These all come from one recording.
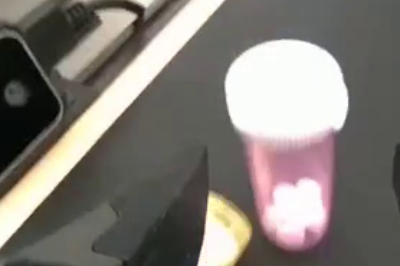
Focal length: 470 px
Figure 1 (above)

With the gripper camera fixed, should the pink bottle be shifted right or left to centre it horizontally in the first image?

left

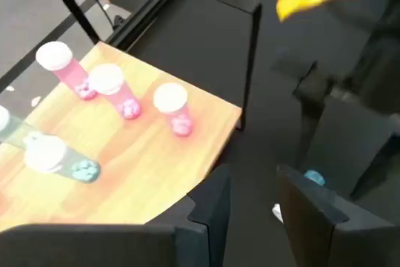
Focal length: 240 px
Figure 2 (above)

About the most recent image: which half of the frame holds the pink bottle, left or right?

left

